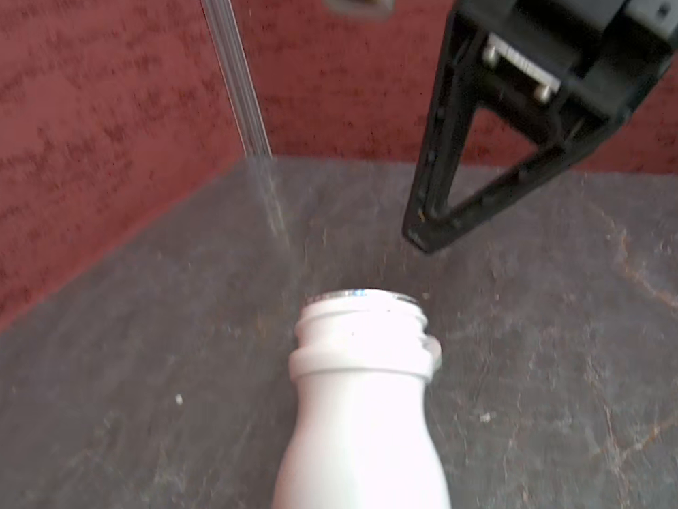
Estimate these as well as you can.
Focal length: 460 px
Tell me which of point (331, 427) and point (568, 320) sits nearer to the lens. point (331, 427)
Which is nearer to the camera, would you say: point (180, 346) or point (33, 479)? point (33, 479)
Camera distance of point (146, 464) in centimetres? 33.8
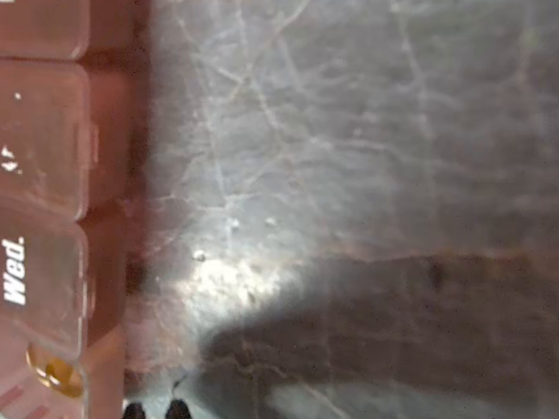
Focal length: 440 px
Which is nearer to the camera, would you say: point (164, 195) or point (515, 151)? point (515, 151)
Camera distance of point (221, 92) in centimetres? 8.8
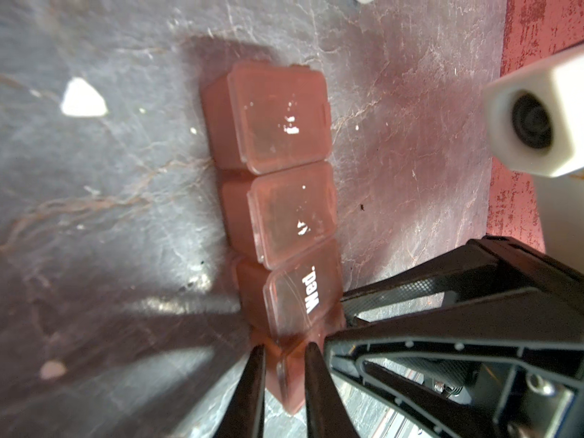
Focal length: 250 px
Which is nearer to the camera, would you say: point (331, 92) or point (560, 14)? point (331, 92)
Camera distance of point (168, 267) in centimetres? 7.8
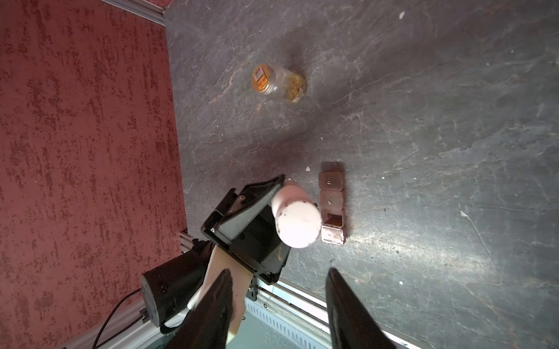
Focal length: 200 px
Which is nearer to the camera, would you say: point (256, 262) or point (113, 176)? point (256, 262)
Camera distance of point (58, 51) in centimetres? 50.4
